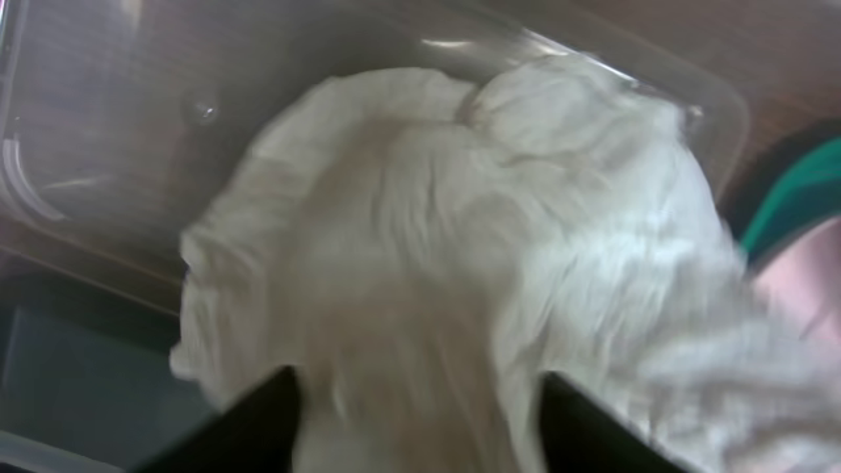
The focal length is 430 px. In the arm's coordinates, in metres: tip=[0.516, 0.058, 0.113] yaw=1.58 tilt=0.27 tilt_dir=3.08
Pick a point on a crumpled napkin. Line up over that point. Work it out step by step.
Crumpled napkin: at (447, 250)
Where the gripper would land: (415, 264)
Gap right in the picture ≈ 0.009 m
Gap up in the picture ≈ 0.024 m
Picture right, in the arm's axes = (cos(yaw), sin(yaw)) = (cos(1.58), sin(1.58)) = (-0.009, 1.000)
Picture up, in the arm's axes = (-sin(yaw), cos(yaw)) = (-1.000, -0.009)
Move = gap right · picture right + gap up · picture up = 0.009 · (-0.009, 1.000) + 0.024 · (-1.000, -0.009) = (-0.024, 0.009) m
Goal = tip + move = (0.516, 0.058) + (-0.024, 0.009) = (0.492, 0.067) m
Length of the move = √((-0.024)² + 0.009²) = 0.026 m
Already lined up (within 0.02 m)? 0.026 ≥ 0.02, so no
